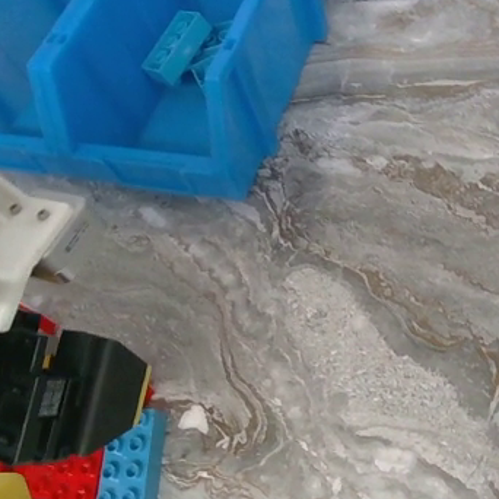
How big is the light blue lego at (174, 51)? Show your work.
Actual size ≈ 6.9 cm
Opposite edges: (155, 80), (199, 15)
Size in the image = √((199 - 155)² + (80 - 15)²) = 78 px
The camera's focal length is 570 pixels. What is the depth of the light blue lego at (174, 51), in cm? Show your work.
Distance = focal length · actual size / size in the image = 570 · 6.9 / 78 = 50.4 cm
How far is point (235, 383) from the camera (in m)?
0.38
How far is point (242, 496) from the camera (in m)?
0.35
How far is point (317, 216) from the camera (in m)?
0.43
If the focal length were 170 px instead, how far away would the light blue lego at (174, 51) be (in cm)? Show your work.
Distance = focal length · actual size / size in the image = 170 · 6.9 / 78 = 15.0 cm
